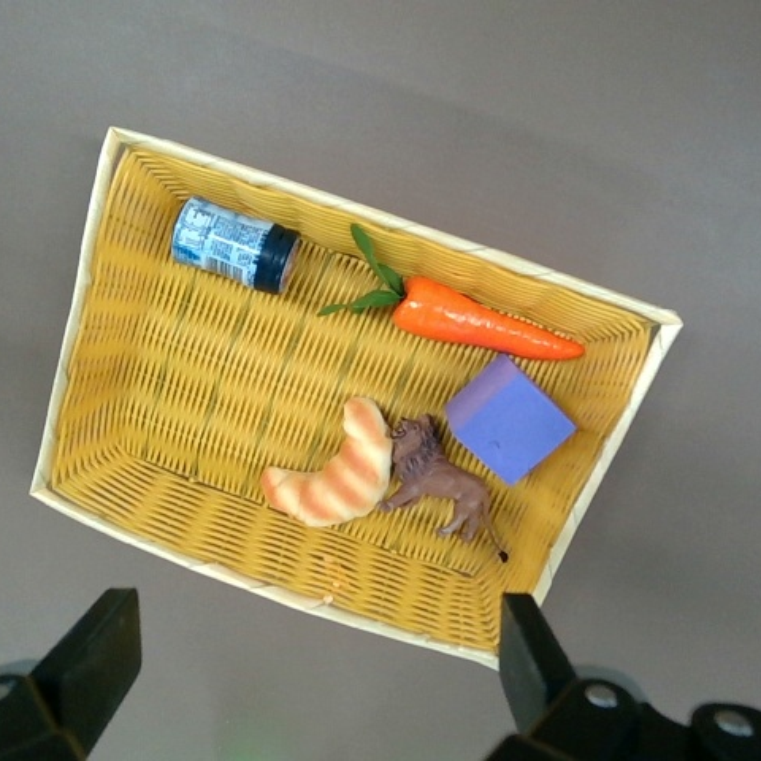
Ignore everything else; how wide is the woven basket (centimetres)? Roughly is fine. Something like 38 cm.
